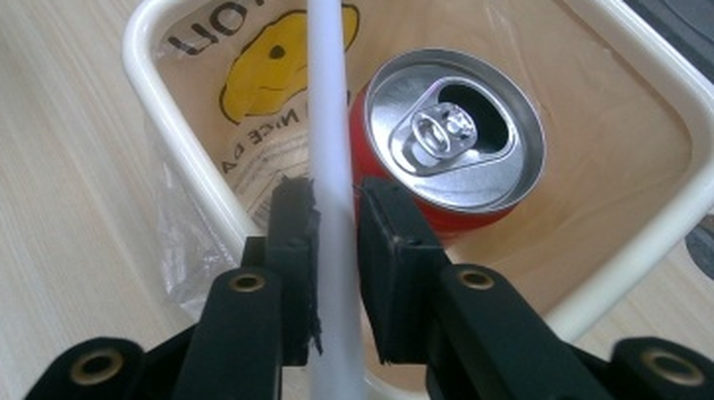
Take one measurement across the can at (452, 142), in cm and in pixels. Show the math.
Actual size ~ 5.2 cm
Edges: (368, 87), (527, 192)
Size in pixels = sqrt((527 - 368)**2 + (192 - 87)**2) = 191 px
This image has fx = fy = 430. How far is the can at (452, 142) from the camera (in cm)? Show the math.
Depth = focal length * actual size / size in pixels = 430 * 5.2 / 191 = 11.7 cm
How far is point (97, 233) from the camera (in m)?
0.257
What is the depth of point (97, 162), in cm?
27.4
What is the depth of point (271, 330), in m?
0.059
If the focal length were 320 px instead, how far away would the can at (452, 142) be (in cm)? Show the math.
Depth = focal length * actual size / size in pixels = 320 * 5.2 / 191 = 8.7 cm
